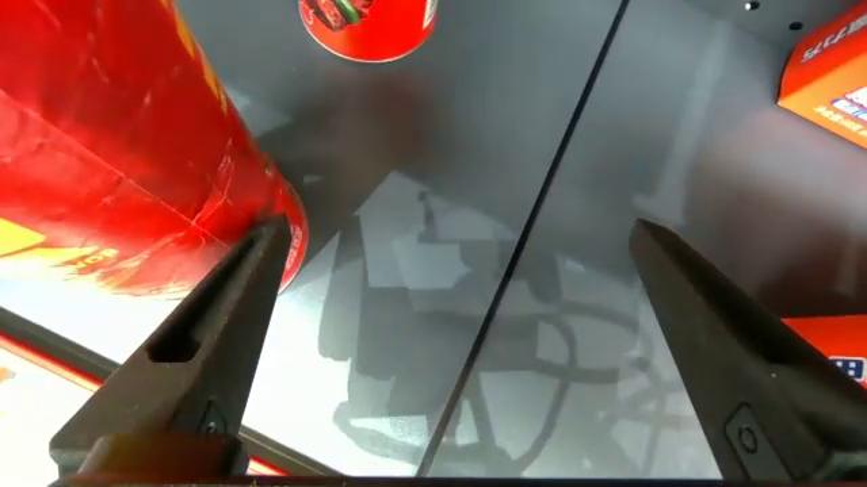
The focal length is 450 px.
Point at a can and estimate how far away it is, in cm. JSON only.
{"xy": [371, 31], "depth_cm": 21.2}
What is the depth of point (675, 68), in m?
0.26
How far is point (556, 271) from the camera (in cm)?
21.6
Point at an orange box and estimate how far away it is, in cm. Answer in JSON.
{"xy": [822, 87], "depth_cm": 23.2}
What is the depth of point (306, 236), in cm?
19.8
